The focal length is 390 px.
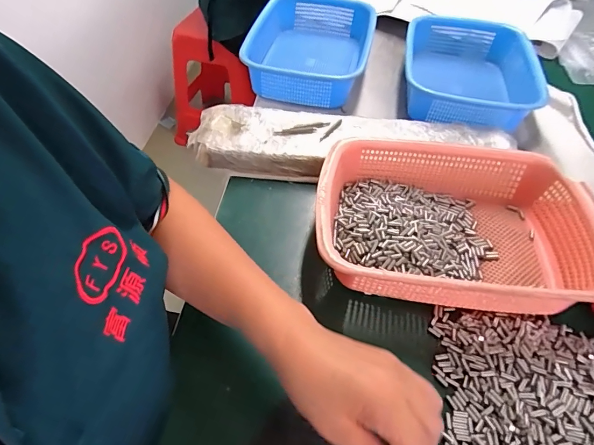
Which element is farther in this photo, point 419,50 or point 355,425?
point 419,50

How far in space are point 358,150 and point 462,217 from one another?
0.524 ft

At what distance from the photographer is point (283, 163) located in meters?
0.542

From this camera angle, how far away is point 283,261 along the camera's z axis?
0.476m

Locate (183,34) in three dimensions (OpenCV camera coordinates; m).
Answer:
(-0.399, -0.656, 1.342)

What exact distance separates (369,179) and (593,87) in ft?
1.820

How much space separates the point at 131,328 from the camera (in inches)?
9.59

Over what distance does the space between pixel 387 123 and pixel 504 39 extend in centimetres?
34.9

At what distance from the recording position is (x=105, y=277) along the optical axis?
0.232m

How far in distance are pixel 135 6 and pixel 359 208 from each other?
1.291 meters

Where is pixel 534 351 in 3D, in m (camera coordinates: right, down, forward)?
(0.229, 0.126, 0.399)

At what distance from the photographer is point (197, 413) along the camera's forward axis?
339 millimetres

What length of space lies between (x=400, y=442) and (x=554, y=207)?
37.7cm

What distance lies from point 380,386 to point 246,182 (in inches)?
13.66

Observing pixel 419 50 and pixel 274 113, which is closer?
pixel 274 113

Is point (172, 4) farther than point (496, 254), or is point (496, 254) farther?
point (172, 4)

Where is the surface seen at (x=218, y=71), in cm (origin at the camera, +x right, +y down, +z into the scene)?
(-34.2, -65.6, 168.0)

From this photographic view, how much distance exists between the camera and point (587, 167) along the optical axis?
0.618m

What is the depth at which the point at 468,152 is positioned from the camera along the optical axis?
513mm

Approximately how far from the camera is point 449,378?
392 millimetres

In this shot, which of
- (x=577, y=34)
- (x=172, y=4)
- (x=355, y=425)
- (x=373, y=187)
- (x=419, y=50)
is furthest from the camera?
(x=172, y=4)

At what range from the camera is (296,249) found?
48.5 centimetres

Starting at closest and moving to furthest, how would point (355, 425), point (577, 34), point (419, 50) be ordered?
1. point (355, 425)
2. point (419, 50)
3. point (577, 34)
